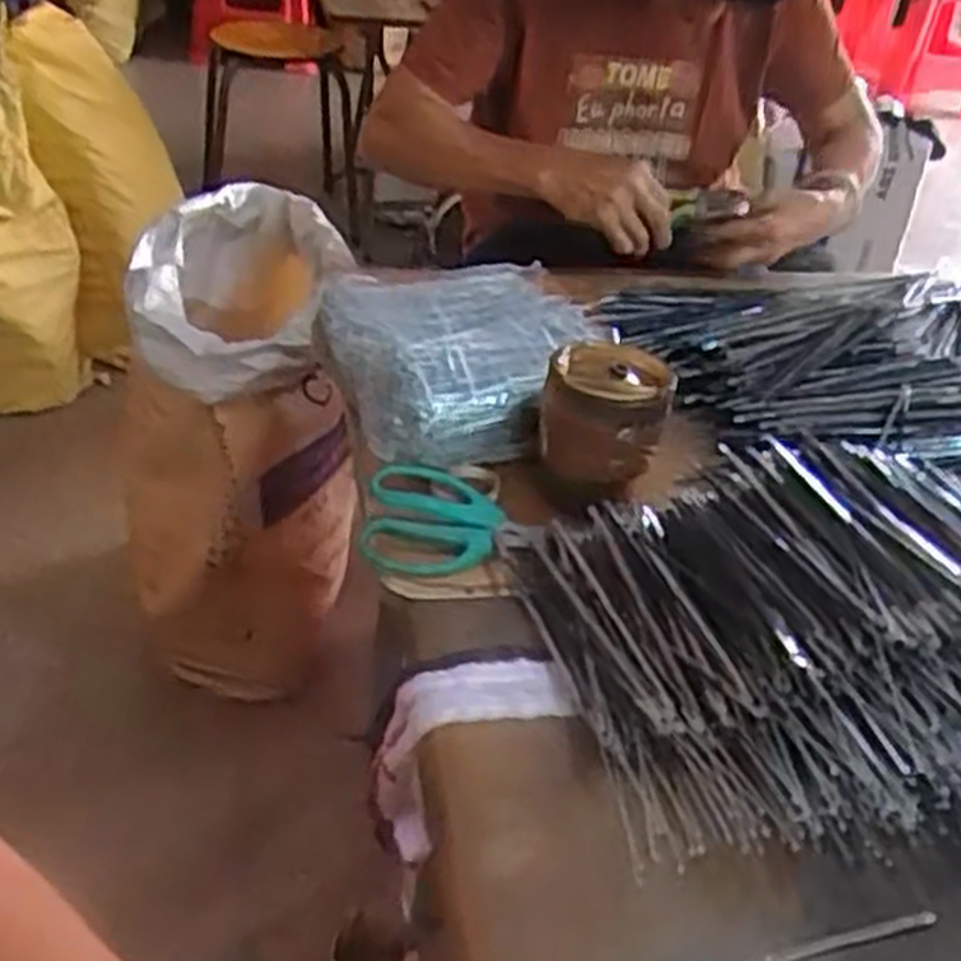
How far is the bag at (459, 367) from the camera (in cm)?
85.0
